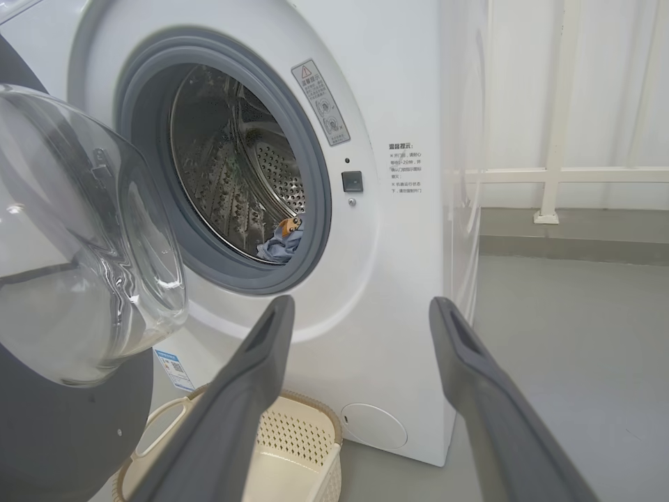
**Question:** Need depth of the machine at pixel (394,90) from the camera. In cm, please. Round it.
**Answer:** 30 cm

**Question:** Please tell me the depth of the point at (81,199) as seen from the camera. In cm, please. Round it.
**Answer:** 30 cm

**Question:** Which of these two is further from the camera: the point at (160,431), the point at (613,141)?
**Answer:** the point at (613,141)

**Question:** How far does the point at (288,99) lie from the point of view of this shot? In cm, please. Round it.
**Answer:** 36 cm

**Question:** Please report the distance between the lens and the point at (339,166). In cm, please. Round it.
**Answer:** 37 cm

